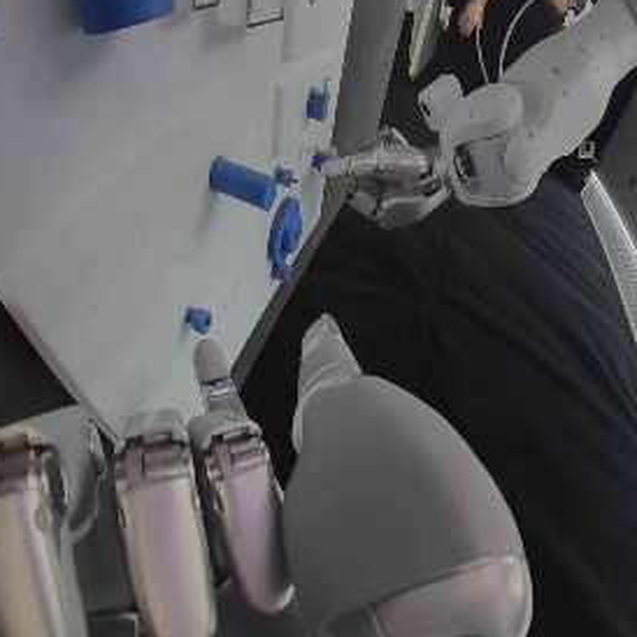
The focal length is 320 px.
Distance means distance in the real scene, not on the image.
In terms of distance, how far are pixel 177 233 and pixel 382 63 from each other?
627 millimetres

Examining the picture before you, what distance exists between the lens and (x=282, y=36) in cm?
20.4

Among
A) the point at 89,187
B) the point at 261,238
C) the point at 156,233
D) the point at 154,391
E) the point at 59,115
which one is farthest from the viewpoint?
the point at 261,238

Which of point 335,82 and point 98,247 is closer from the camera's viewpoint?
point 98,247

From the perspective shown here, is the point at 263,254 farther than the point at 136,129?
Yes

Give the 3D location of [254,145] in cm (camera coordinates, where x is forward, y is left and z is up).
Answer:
(22.1, 4.6, 10.4)

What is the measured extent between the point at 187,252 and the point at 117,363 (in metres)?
0.065

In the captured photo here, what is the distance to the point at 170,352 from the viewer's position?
0.592 ft

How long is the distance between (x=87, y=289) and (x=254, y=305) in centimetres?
22.6

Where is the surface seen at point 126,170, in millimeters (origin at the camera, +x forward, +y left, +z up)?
(117, 81, 54)

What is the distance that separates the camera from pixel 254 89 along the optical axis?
19.7 centimetres

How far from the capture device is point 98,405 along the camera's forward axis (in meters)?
0.125

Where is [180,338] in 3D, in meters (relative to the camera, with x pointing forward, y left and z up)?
(0.188, 0.088, -0.008)

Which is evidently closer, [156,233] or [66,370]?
[66,370]

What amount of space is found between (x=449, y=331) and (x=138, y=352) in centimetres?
78.9

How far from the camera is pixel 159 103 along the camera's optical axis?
0.408 ft

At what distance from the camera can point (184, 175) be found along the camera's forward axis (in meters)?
0.153

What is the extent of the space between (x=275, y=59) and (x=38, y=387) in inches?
8.83

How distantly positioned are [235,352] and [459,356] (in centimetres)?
63.2

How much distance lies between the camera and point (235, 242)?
0.772 ft

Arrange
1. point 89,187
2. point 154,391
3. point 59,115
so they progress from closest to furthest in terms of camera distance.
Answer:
point 59,115 → point 89,187 → point 154,391

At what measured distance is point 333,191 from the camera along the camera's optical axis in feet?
1.842

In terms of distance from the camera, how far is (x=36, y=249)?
8.2 centimetres
